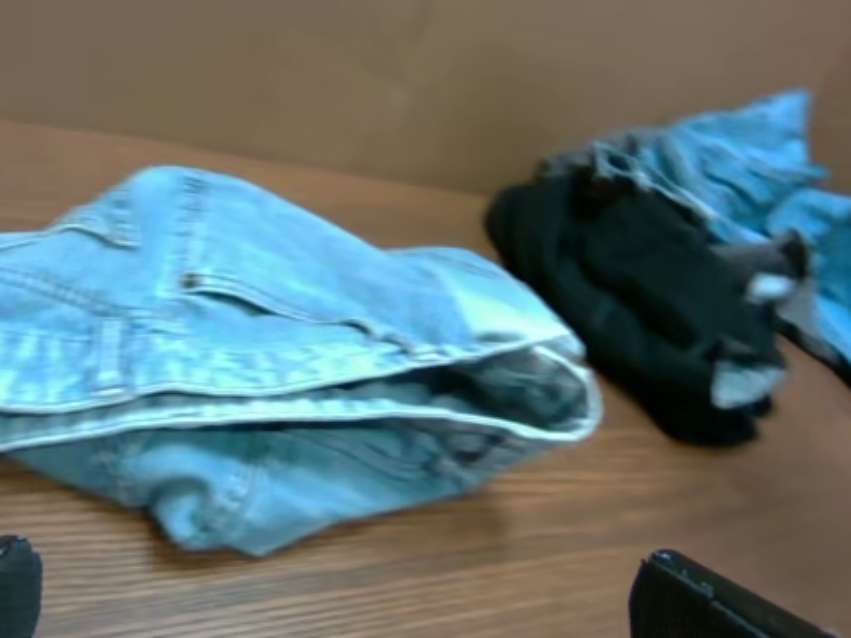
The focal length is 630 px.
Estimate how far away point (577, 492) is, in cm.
39.1
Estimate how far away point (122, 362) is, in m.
0.27
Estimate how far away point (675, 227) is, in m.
0.54
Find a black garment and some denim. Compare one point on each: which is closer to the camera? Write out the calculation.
Black garment: pixel (594, 238), depth ≈ 56.9 cm
Denim: pixel (267, 377), depth ≈ 27.5 cm
Compare the depths: 27.5 < 56.9
Closer: denim
